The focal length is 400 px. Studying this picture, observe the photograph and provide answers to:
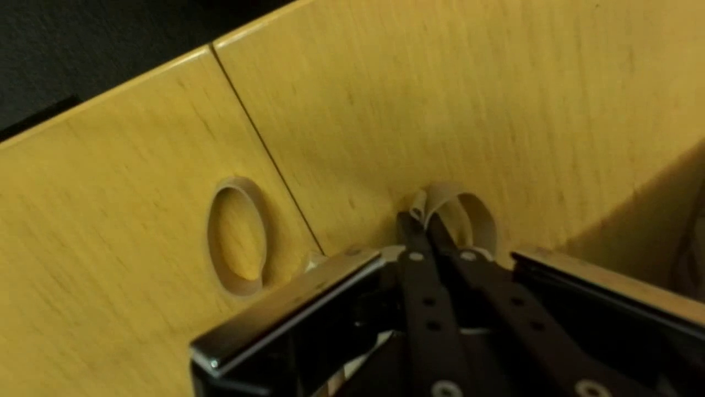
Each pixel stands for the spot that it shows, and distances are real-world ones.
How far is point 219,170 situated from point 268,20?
60 mm

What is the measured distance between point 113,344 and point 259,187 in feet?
0.364

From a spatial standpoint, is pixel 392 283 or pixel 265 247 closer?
pixel 392 283

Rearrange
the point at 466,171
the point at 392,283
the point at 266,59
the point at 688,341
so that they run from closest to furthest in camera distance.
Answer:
the point at 688,341, the point at 392,283, the point at 266,59, the point at 466,171

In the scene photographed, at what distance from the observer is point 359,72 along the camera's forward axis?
0.149 meters

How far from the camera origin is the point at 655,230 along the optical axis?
0.623 ft

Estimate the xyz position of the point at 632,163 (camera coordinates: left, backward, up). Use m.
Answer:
(-0.120, -0.174, 0.015)

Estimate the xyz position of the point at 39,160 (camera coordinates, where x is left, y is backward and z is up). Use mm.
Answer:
(119, -154, 15)

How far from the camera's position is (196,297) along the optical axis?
18.6 centimetres

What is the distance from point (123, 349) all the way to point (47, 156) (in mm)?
99

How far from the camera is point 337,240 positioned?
0.179 meters

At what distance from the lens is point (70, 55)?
2.748 feet

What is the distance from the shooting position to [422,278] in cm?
11.5

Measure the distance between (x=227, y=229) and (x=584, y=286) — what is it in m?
0.133

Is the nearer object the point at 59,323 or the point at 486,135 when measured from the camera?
the point at 486,135

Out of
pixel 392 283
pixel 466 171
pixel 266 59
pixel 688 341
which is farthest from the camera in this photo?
pixel 466 171

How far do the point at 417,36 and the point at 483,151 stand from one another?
0.176 ft

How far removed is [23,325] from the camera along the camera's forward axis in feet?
0.608

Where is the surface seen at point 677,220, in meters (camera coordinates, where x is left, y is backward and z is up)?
(-0.152, -0.188, -0.010)

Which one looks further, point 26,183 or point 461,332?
point 26,183

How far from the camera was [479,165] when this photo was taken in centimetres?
16.8

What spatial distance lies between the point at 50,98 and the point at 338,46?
0.981 meters

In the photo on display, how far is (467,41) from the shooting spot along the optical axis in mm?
147
